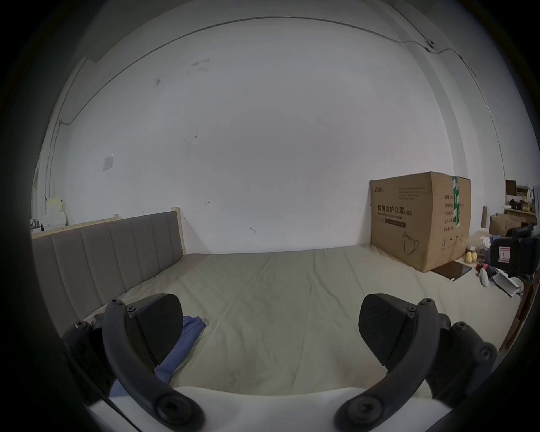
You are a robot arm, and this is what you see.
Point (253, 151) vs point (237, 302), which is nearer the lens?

Of point (253, 151) and point (237, 302), nearest the camera position is point (237, 302).

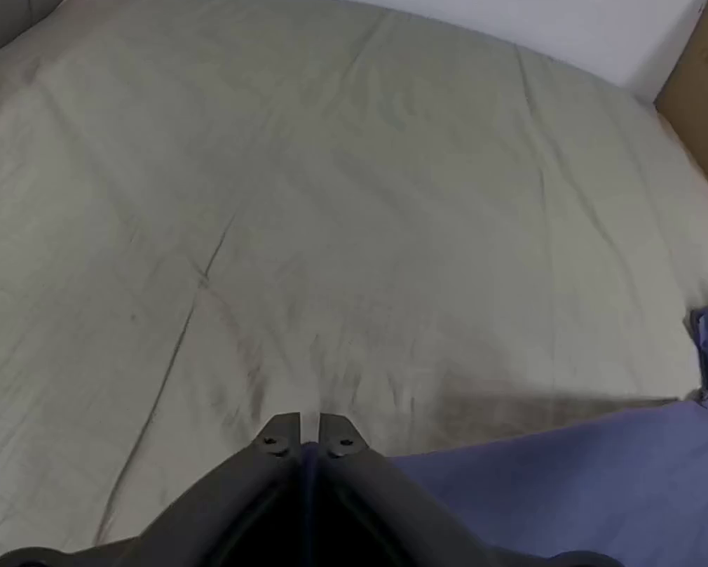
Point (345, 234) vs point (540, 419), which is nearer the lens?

Of point (345, 234) and point (540, 419), nearest the camera position is point (540, 419).

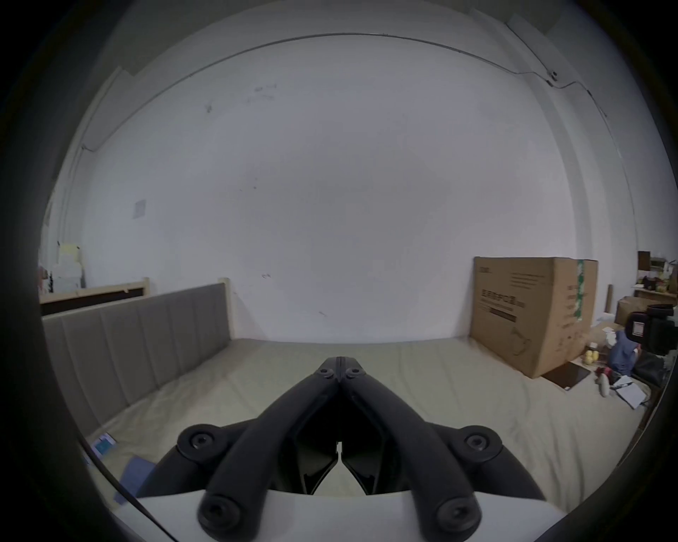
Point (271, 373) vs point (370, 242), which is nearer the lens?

Of point (271, 373) and point (370, 242), nearest the camera position is point (271, 373).

